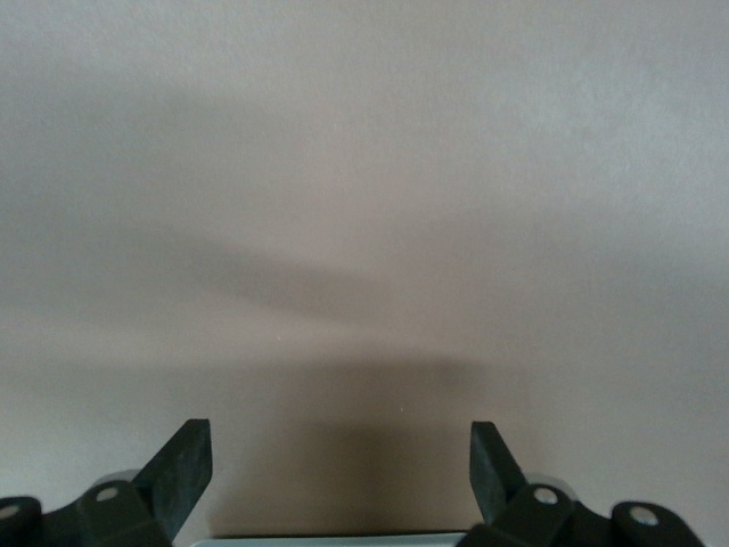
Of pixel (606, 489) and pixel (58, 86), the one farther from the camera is pixel (606, 489).
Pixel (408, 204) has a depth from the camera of 10.1 in.
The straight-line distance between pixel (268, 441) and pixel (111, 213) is 7.3 in.
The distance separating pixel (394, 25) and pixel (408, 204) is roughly 3.7 in.
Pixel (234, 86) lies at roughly 9.4 in from the camera.
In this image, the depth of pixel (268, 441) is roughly 12.5 in.
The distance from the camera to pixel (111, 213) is 10.4 in.
